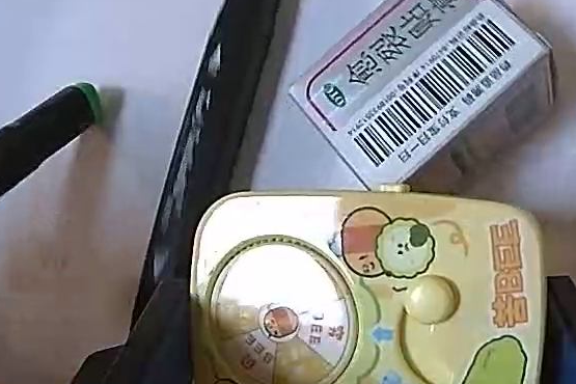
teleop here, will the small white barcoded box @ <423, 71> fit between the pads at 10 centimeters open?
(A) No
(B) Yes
(B)
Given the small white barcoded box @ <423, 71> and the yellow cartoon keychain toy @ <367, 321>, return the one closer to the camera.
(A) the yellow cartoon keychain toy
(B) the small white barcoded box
(A)
